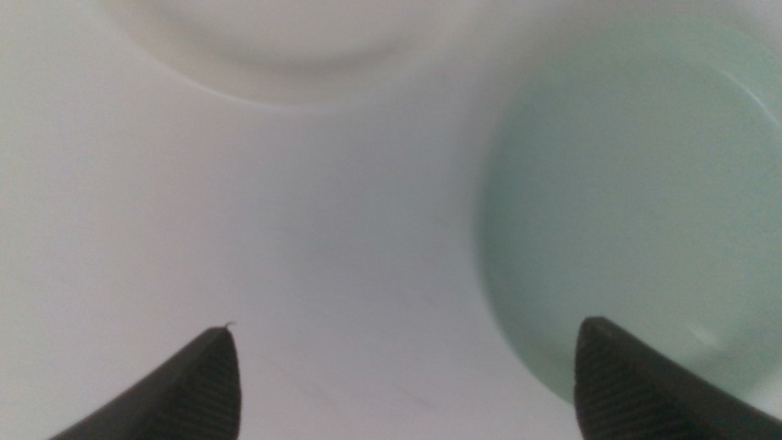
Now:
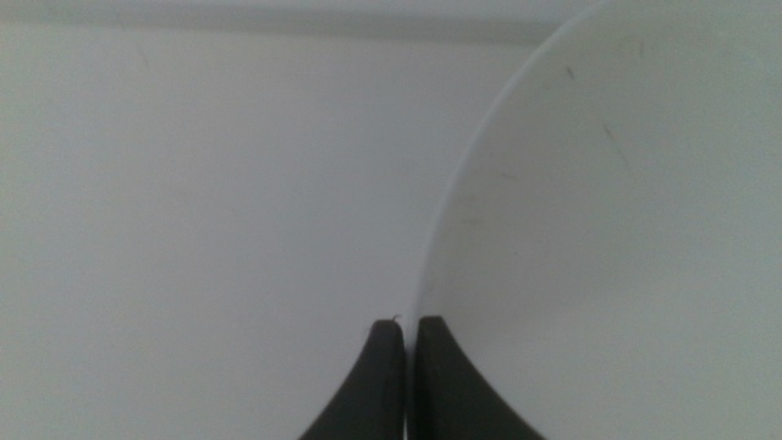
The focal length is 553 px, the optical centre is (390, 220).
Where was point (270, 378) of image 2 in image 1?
out of view
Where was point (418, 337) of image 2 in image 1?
on the gripper
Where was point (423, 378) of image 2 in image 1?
on the gripper
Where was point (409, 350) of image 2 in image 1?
on the gripper
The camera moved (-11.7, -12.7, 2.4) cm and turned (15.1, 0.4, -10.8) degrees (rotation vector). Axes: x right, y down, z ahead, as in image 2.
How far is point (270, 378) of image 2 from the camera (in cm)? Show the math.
Same point in image 1: out of view, so can't triangulate
Estimated depth ~ 21.0 cm
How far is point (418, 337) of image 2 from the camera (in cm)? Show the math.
Same point in image 1: it moves with the camera, so can't triangulate
Estimated depth ~ 10.6 cm
